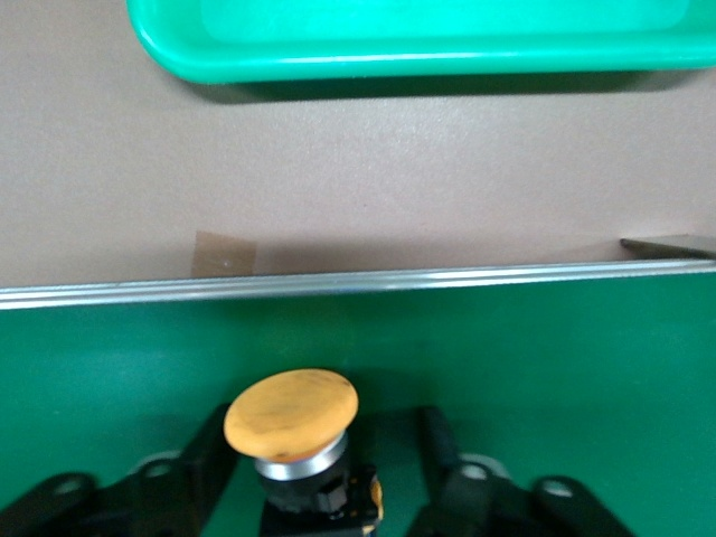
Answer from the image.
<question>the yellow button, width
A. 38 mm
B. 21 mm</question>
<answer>A</answer>
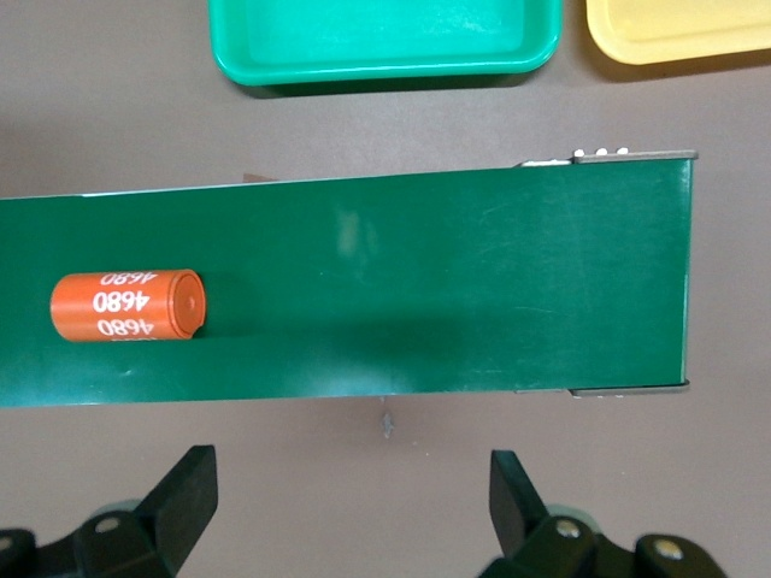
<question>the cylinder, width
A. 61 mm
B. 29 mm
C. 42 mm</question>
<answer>C</answer>
